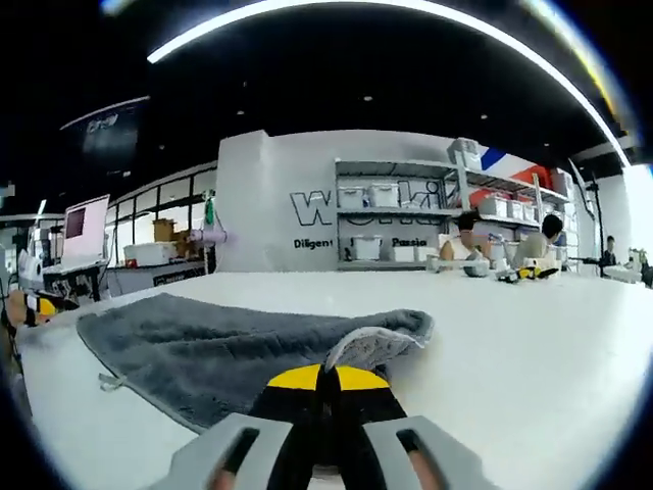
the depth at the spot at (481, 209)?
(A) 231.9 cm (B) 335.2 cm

(A) 231.9 cm

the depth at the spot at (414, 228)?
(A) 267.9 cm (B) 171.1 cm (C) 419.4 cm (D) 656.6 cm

(A) 267.9 cm

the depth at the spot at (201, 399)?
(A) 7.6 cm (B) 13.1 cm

(B) 13.1 cm

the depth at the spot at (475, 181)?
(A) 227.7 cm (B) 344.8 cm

(A) 227.7 cm

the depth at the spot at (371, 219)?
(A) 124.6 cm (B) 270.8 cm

(B) 270.8 cm

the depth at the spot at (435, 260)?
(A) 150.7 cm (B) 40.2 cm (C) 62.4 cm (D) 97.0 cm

(D) 97.0 cm

